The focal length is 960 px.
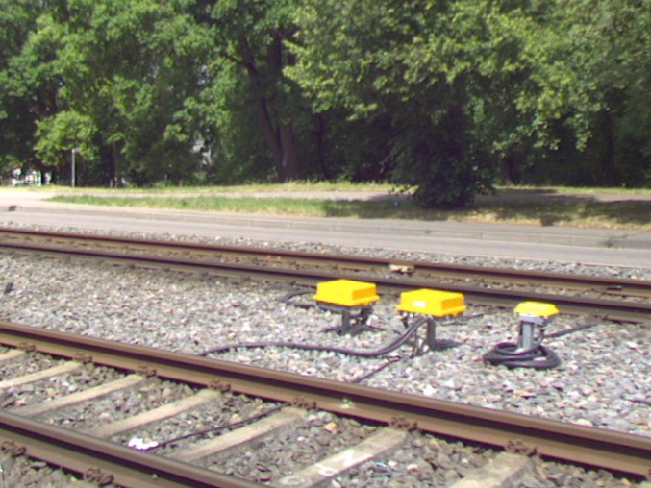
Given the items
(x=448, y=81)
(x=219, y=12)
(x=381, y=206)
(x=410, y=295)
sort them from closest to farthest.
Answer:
(x=410, y=295) → (x=448, y=81) → (x=381, y=206) → (x=219, y=12)

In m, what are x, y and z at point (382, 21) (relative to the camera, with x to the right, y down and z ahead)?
(0.99, -3.84, 16.89)

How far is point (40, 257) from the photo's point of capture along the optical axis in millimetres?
12881

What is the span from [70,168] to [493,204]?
177ft

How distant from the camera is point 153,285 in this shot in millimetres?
10103

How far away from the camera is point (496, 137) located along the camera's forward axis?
90.5 ft

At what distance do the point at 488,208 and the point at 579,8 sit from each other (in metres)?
5.34

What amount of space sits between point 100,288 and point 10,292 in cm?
94

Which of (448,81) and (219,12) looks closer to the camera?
(448,81)

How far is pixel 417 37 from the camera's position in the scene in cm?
1672

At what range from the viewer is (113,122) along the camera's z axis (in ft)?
195

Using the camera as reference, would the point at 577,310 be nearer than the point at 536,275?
Yes

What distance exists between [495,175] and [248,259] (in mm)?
7841

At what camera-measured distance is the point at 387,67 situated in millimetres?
16855

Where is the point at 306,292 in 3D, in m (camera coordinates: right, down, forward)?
(-0.21, 0.46, 9.81)

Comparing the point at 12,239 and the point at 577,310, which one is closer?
the point at 577,310

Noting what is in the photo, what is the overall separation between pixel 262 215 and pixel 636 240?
28.1 ft

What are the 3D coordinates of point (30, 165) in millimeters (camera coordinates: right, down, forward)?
(-23822, -6033, 75238)

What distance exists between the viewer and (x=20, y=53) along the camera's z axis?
6248 centimetres

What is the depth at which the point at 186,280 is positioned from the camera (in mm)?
10513

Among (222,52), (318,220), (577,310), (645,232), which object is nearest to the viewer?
(577,310)

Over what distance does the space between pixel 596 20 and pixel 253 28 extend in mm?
13731

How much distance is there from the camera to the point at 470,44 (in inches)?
649
